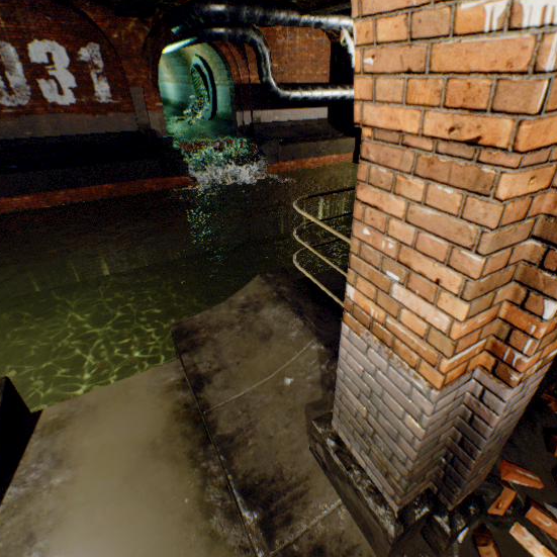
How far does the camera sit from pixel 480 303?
3.92 ft

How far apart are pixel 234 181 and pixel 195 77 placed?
10.2 metres

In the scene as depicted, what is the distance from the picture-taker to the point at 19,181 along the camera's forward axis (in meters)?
10.5

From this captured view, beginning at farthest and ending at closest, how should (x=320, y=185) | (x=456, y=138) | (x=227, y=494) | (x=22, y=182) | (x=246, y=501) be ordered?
(x=320, y=185) > (x=22, y=182) > (x=227, y=494) > (x=246, y=501) > (x=456, y=138)

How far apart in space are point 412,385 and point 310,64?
17439 mm

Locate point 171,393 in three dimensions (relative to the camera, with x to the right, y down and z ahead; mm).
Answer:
(-1163, 1254, 3650)

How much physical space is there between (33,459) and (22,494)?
1.24 ft

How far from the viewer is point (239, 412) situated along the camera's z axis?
3.09m

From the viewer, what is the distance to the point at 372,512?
201 cm

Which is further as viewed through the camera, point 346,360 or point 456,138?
point 346,360

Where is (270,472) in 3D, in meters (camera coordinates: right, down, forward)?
(-0.06, 1.53, 2.64)

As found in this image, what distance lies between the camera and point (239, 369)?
138 inches

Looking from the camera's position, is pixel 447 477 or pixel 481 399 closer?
pixel 481 399

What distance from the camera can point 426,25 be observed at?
915 millimetres

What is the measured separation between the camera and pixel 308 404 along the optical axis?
3.00 metres

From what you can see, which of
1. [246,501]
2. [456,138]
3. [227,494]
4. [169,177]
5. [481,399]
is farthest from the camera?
[169,177]

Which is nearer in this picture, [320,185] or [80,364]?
[80,364]

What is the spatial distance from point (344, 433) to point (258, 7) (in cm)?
1151

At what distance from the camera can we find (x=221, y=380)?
11.2 feet

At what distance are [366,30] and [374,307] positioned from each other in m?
1.16

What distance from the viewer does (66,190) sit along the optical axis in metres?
11.2

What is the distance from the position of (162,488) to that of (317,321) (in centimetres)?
204

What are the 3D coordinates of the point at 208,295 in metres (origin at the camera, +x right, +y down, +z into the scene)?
(-2.81, 0.68, 13.36)
